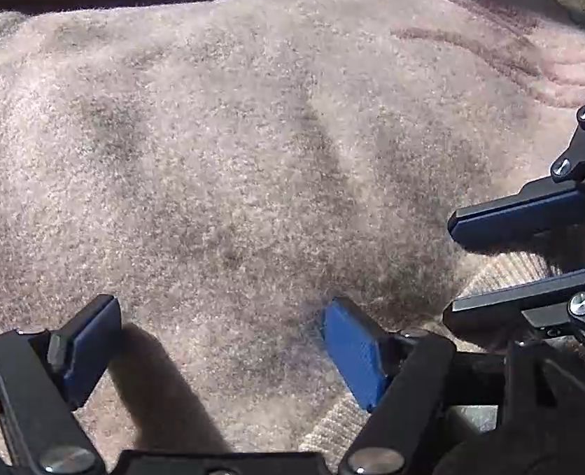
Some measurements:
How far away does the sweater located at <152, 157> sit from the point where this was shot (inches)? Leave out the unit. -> 7.3
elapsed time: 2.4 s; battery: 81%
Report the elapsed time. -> 2.4 seconds
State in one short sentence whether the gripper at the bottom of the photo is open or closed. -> The gripper is open, with a wide gap between its fingers.
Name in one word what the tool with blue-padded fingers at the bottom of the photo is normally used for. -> Gripping
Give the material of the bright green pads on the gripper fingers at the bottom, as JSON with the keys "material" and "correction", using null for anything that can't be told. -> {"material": null, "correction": "The pads on the gripper fingers are blue, not bright green."}
